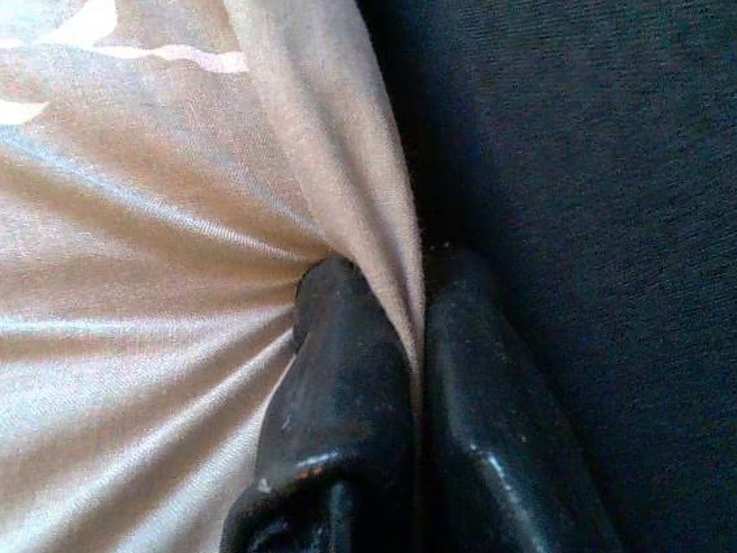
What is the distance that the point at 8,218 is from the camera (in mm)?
94

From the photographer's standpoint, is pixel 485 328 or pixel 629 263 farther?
pixel 629 263

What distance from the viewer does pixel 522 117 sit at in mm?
95

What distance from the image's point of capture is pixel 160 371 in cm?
9.1

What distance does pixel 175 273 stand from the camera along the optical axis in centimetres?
9.4

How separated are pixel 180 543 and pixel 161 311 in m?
0.038

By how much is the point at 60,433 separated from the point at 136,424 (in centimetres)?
1.2

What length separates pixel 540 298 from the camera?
0.312ft

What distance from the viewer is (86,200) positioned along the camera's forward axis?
0.092 metres

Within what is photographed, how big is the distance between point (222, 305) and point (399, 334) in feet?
0.138

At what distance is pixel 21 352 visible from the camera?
0.309 ft

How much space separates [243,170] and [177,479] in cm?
5.2

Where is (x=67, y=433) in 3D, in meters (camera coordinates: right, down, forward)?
(-0.050, 0.026, 0.088)

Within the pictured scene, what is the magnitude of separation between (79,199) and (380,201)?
0.056 m

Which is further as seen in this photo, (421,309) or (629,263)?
(629,263)

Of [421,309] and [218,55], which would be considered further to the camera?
[218,55]

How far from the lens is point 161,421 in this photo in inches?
3.51

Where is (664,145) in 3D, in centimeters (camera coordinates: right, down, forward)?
(5.0, -2.2, 8.7)

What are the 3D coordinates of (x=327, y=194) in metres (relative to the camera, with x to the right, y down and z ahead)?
(-0.006, -0.012, 0.075)

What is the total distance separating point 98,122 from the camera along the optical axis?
9.0 centimetres
